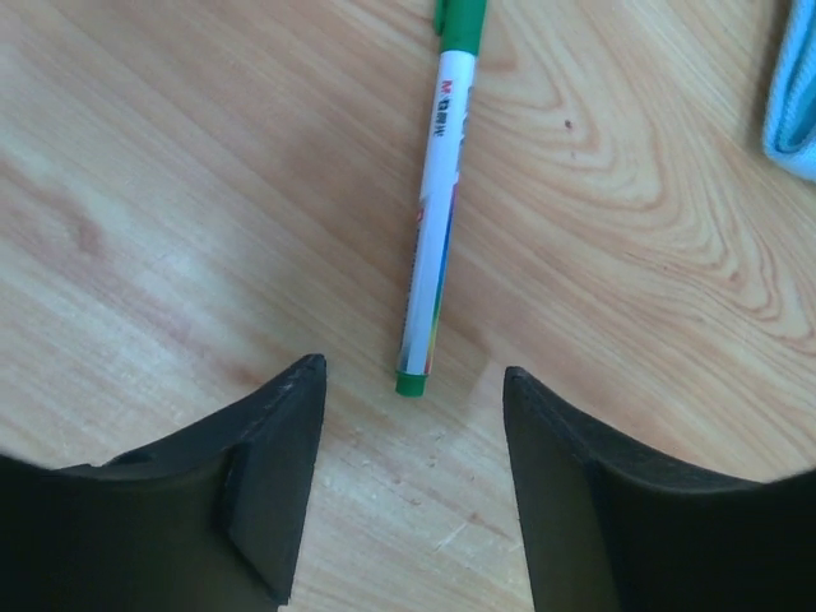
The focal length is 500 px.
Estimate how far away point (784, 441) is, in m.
0.201
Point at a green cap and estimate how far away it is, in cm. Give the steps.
Location: (460, 28)
Endpoints: (435, 23), (481, 28)
Span in the image = √((481 − 435)² + (28 − 23)²) = 46 px
Actual span ≈ 1.3 cm
Depth = focal length × actual span ÷ span in the image = 500 × 1.3 ÷ 46 = 14.1 cm
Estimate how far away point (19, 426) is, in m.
0.137
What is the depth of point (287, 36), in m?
0.135
